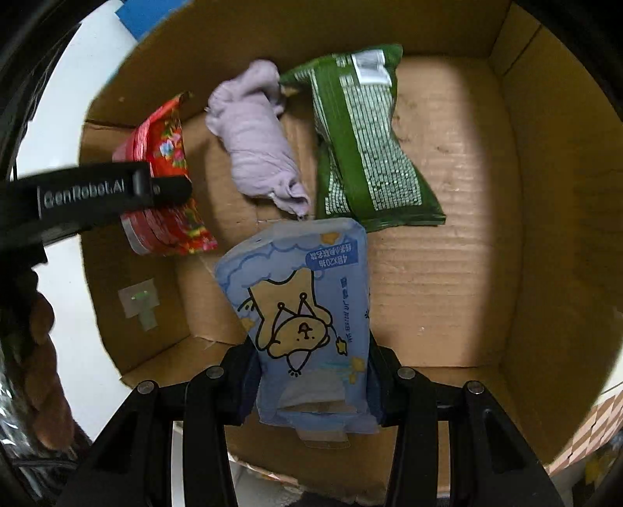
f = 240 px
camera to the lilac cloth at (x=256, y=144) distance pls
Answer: About 14.1 cm.
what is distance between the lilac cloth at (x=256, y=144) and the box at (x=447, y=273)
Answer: It's about 15.6 cm.
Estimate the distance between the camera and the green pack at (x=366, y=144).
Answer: 11.2 cm from the camera.
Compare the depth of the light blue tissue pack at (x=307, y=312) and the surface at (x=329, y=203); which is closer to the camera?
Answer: The closer one is the light blue tissue pack at (x=307, y=312).
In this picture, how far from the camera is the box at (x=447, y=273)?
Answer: That's 14.8 cm.
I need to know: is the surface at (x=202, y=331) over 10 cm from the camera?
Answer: Yep.
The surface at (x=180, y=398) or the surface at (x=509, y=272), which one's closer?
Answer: Pretty sure it's the surface at (x=180, y=398).
